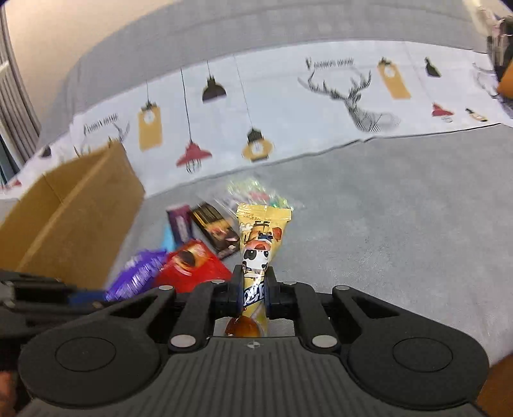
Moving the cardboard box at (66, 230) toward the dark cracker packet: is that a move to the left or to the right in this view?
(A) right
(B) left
A
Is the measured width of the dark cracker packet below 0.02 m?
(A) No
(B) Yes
A
